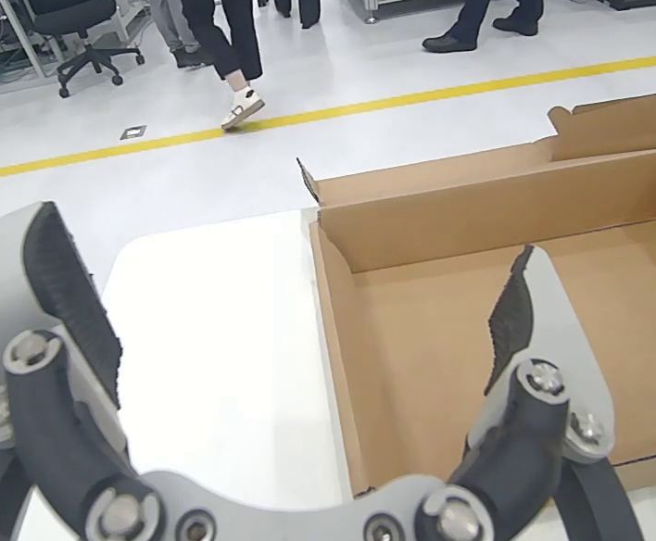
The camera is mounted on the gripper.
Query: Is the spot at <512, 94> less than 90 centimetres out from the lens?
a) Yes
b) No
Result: b) No
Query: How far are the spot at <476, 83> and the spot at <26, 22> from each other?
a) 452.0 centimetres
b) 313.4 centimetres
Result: b) 313.4 centimetres
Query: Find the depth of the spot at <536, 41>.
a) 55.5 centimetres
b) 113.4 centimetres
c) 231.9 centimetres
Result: c) 231.9 centimetres
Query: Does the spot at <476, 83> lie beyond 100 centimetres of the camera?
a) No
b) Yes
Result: b) Yes
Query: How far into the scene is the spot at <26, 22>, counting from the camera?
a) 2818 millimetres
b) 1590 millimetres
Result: a) 2818 millimetres
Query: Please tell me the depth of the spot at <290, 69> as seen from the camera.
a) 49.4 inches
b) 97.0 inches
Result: b) 97.0 inches
